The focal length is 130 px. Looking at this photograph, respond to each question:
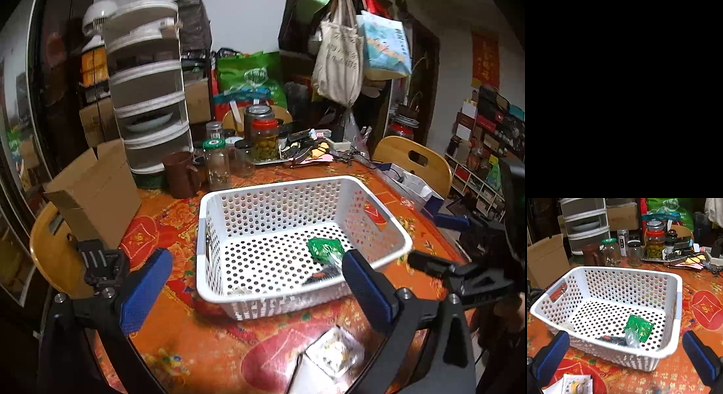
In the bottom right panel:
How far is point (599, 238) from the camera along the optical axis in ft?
2.232

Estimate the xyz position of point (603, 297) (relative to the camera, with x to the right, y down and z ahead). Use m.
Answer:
(-0.071, 0.006, 0.442)

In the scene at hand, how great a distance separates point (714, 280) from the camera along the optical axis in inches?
19.16

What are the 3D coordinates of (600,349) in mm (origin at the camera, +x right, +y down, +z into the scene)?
(-42, 92, 217)

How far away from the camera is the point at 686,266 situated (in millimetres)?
567

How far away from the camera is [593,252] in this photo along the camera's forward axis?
0.584 m

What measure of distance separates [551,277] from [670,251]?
2.014 feet

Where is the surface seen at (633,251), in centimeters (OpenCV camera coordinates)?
(3.8, -20.6, 59.8)

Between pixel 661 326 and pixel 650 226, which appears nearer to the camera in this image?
pixel 661 326

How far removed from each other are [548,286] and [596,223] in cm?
41.8

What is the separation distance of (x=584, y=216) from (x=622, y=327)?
1.918ft

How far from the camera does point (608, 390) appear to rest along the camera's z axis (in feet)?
0.756

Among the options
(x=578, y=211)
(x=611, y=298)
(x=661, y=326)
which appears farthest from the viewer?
(x=578, y=211)

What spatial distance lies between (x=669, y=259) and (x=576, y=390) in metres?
0.626

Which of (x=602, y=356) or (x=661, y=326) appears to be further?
(x=661, y=326)

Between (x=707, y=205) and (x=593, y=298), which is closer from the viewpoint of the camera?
(x=593, y=298)

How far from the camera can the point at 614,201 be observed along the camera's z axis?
34.63 inches

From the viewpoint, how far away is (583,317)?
0.391 m

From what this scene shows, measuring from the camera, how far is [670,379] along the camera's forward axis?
23.5 centimetres

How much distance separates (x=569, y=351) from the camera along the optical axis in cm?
31.1

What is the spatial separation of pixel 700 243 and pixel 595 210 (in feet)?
3.321

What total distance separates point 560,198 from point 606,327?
71.6 centimetres

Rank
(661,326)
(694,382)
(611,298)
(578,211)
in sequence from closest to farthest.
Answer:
(694,382) → (661,326) → (611,298) → (578,211)
